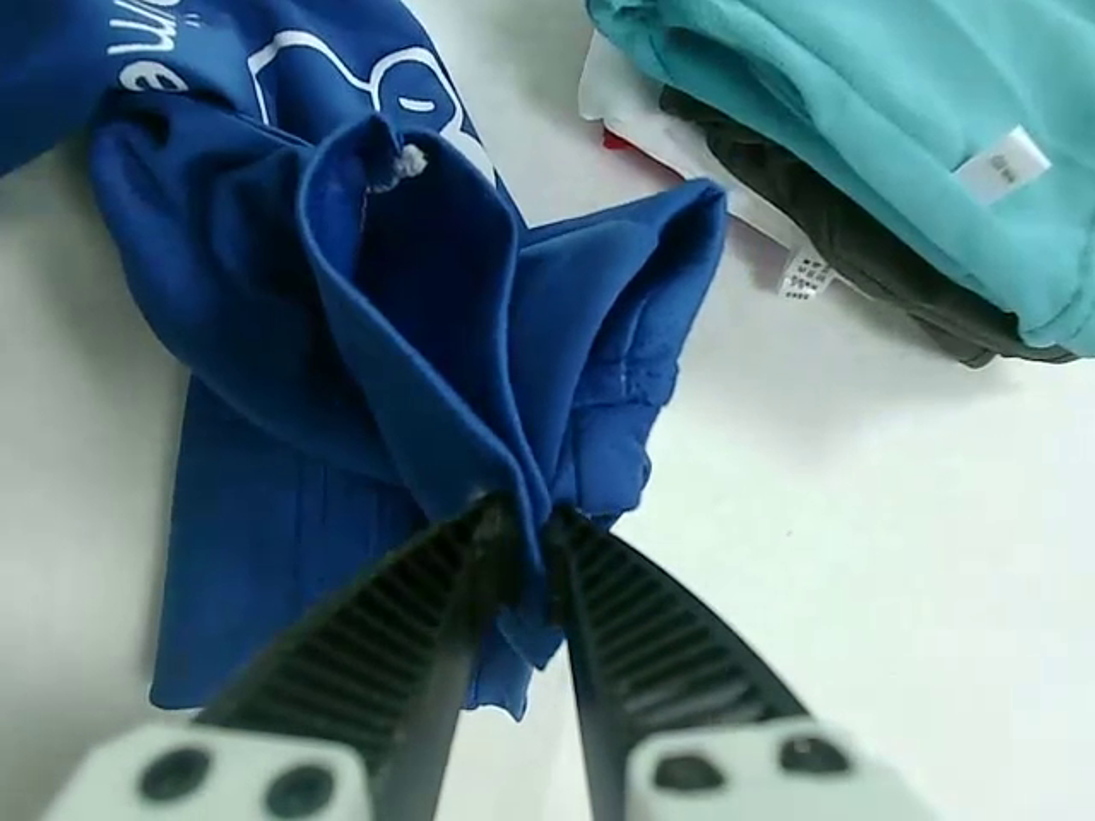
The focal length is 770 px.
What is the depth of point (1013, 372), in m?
0.268
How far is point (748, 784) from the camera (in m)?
0.071
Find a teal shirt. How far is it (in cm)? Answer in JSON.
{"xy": [887, 93], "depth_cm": 17.1}
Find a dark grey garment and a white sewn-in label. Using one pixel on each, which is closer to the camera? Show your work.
Dark grey garment: pixel (967, 325), depth ≈ 21.7 cm
White sewn-in label: pixel (1013, 163), depth ≈ 17.6 cm
Comparison: 17.6 < 21.7
Closer: white sewn-in label
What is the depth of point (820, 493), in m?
0.251
